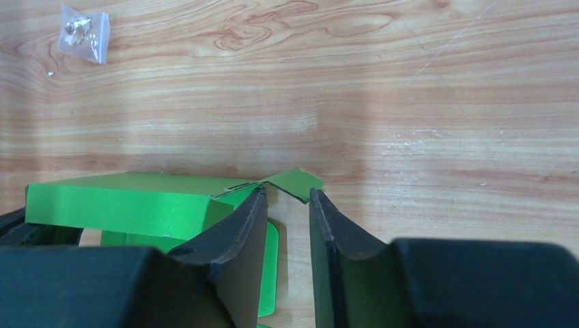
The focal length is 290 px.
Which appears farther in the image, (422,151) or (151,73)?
(151,73)

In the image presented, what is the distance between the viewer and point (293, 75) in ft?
0.699

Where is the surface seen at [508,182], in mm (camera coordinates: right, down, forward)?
(140, 13, 183)

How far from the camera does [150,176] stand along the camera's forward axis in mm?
227

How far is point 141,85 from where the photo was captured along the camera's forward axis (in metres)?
0.245

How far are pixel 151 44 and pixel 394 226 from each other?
237 mm

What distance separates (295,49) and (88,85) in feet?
0.622

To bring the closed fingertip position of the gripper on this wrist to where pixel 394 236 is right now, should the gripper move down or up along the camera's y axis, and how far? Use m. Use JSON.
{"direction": "down", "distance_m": 0.033}

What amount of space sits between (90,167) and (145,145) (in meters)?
0.062

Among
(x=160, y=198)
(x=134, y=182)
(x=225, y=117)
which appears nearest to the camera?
(x=160, y=198)

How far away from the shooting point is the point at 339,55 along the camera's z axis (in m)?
0.205

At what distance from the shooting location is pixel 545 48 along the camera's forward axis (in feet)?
0.574

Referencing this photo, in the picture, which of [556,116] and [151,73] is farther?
[151,73]

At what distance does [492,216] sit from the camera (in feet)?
0.610

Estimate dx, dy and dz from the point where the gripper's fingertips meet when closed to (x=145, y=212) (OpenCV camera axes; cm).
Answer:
(-7.2, 0.9, 1.0)

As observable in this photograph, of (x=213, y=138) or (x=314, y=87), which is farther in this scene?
(x=213, y=138)

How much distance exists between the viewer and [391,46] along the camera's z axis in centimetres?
19.6

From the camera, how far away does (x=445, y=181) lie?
7.55 inches

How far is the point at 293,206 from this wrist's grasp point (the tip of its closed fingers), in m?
0.071

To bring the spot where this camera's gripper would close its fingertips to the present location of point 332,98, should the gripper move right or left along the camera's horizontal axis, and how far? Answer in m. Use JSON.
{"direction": "right", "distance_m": 0.039}

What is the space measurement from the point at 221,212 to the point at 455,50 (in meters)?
0.179

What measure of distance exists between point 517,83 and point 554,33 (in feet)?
0.111

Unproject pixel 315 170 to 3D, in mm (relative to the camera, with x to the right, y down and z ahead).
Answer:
(21, 6, 212)

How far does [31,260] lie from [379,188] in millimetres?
193

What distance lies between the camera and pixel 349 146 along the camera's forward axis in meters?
0.206

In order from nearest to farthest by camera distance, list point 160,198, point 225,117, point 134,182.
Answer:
point 160,198 < point 134,182 < point 225,117

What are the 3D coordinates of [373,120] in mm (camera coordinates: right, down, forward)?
(60, -29, 201)
